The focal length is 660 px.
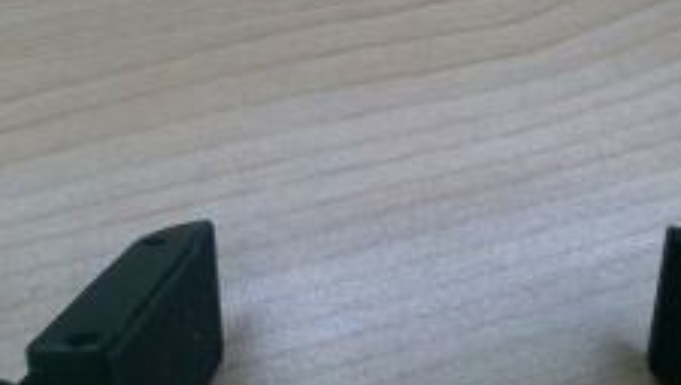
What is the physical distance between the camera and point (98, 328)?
6.6 centimetres

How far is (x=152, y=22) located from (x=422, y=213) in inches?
2.96

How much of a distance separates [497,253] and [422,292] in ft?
0.053

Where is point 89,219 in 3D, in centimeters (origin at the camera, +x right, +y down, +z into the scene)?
(-4.7, 0.5, 12.5)

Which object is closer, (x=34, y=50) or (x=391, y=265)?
(x=391, y=265)

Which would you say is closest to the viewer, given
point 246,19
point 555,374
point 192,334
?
point 192,334

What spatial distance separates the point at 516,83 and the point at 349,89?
35 mm

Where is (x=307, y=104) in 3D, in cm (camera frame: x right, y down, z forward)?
(-0.7, -1.8, 13.8)

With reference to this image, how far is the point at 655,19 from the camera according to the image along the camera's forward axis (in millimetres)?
147

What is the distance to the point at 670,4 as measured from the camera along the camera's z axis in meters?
0.150

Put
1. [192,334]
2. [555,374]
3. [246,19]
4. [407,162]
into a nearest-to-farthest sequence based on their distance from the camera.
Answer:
1. [192,334]
2. [555,374]
3. [407,162]
4. [246,19]

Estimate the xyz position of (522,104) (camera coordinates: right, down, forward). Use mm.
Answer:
(38, -18, 136)

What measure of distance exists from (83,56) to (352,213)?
0.070 meters

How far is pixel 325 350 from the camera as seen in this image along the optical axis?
11.1cm

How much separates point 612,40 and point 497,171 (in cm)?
4.5

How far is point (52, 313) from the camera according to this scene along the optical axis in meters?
0.115

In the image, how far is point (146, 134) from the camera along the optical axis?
0.442 feet

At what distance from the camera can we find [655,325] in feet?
0.321

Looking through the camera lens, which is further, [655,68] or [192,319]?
[655,68]

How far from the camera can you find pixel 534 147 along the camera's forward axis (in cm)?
13.1

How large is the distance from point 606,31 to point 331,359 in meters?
0.095

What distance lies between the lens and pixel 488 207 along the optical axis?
124 mm

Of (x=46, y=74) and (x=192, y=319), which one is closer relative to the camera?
(x=192, y=319)
